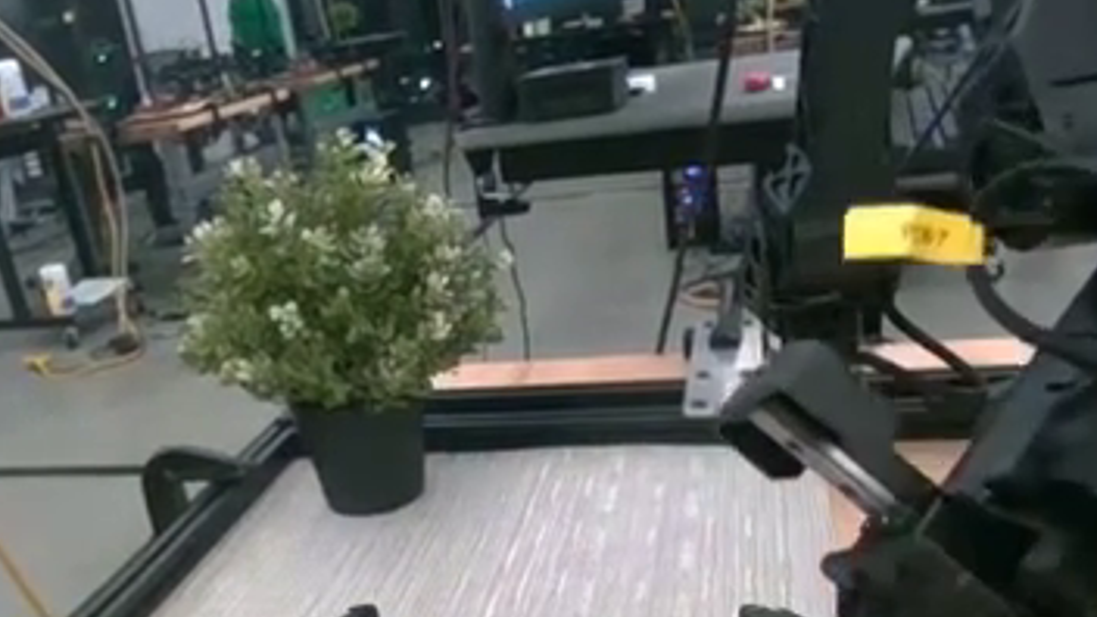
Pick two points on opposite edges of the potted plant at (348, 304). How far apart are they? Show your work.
True size ≈ 15.0 cm
Edge pixels: (263, 397), (445, 200)
Size in pixels = sqrt((445 - 263)^2 + (397 - 200)^2) = 268 px
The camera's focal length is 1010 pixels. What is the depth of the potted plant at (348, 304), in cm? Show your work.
Distance from the camera = focal length * true size / size in pixels = 1010 * 15.0 / 268 = 56.5 cm
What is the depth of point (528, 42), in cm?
114.7
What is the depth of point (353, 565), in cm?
57.6
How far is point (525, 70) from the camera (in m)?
1.160
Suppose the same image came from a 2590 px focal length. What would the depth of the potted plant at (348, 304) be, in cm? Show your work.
Distance from the camera = focal length * true size / size in pixels = 2590 * 15.0 / 268 = 145.0 cm
